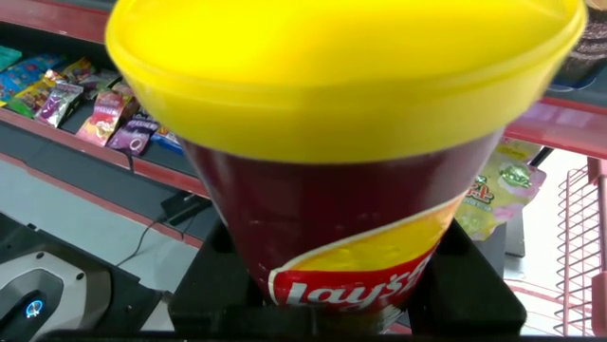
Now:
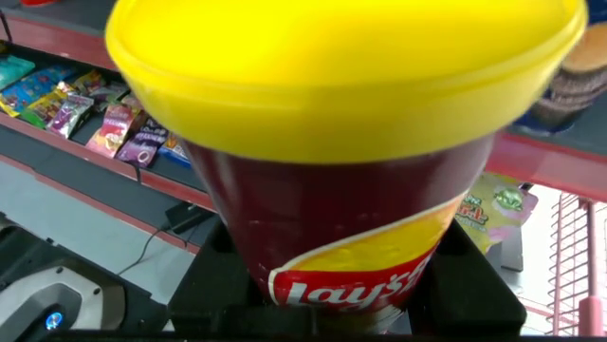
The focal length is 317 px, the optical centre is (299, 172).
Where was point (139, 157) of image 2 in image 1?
[132, 144]
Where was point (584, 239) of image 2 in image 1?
[593, 216]
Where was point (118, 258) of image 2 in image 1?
[115, 252]
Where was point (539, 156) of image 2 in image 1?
[556, 116]
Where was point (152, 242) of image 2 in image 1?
[148, 235]
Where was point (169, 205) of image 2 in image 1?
[165, 196]
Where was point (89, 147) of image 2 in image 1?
[79, 136]
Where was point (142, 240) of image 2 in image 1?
[138, 233]
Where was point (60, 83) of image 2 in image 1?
[48, 71]
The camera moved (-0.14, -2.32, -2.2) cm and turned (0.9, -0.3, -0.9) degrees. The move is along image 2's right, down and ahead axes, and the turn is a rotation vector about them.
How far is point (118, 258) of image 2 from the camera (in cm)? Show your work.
Same point in image 1: (115, 252)
Lens distortion: small
Without the rotation = (115, 252) rotated by (-0.9, 0.3, 0.9) degrees = (115, 254)
Parallax in y = 254 - 258 = -4 px, too small to triangulate
Estimated depth ≈ 123.5 cm
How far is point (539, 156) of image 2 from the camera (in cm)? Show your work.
Same point in image 1: (556, 116)
Lens distortion: small
Without the rotation = (556, 116) rotated by (-0.9, 0.3, 0.9) degrees = (559, 125)
Parallax in y = 125 - 156 = -31 px
Pixels from centre = 125 - 172 = -47 px
Depth = (focal length × move down - pixels from centre × move ahead) / parallax = (317 × (-2.32) - (-47) × (-2.2)) / (-31) = (-735.44 - 103.4) / (-31) = -838.84 / (-31) = 27.1 cm
